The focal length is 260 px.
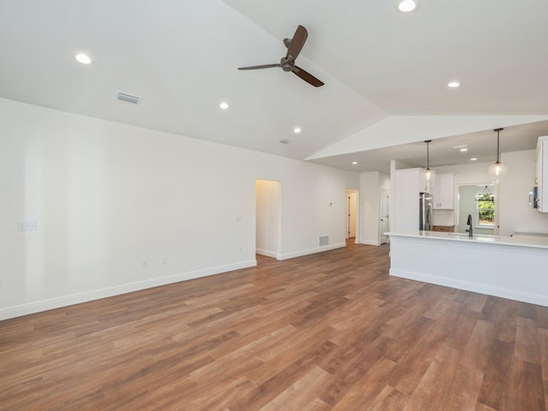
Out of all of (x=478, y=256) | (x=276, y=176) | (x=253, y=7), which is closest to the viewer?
(x=253, y=7)

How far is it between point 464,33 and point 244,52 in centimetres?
223

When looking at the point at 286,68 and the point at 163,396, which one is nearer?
the point at 163,396

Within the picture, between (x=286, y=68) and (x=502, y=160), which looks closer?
(x=286, y=68)

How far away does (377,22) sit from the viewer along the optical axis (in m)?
2.27

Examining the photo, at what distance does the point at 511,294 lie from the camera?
12.8 ft

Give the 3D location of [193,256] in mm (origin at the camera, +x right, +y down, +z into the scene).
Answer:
(-1588, 1008, 5248)

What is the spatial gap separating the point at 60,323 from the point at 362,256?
6.43m

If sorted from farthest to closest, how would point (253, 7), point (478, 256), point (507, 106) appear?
point (478, 256), point (507, 106), point (253, 7)

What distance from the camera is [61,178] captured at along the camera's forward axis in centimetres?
389

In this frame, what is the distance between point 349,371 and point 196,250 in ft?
12.4

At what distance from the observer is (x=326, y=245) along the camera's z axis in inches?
323

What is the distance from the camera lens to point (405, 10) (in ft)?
6.72

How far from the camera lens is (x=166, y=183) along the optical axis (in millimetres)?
4866

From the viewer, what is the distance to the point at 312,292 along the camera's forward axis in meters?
4.33

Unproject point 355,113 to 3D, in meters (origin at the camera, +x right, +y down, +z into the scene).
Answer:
(1.57, -1.77, 4.92)

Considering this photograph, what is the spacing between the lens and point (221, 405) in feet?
6.34

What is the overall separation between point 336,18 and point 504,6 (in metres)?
1.25

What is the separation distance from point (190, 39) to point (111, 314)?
360 centimetres

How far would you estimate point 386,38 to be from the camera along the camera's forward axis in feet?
8.08

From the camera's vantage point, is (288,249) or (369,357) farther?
(288,249)

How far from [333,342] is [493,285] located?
3238mm

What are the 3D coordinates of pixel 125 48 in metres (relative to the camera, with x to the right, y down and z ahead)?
(-1.61, -1.71, 2.92)
